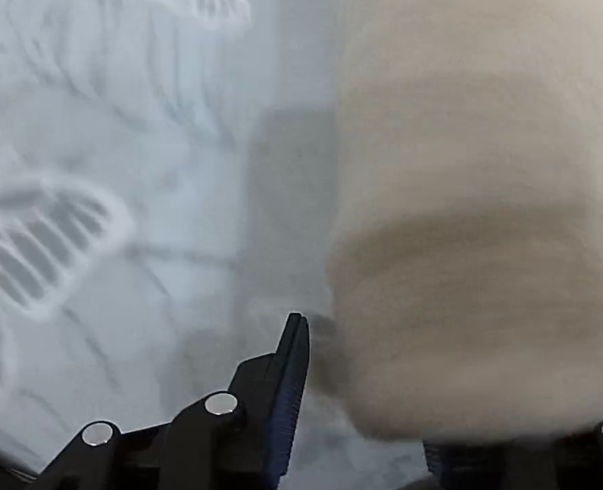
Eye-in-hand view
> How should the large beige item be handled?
Grip it gently but securely from both sides and lift it slowly.
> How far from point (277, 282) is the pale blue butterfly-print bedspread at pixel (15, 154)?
Close to 11.6 centimeters.
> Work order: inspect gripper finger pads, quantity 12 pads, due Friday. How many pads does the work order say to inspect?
12 pads
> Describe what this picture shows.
A blurry, soft-looking beige object sits between black gripper fingers above a pale, printed fabric-like surface.
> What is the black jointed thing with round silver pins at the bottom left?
A gripper finger
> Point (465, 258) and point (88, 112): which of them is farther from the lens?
The farther one is point (88, 112).
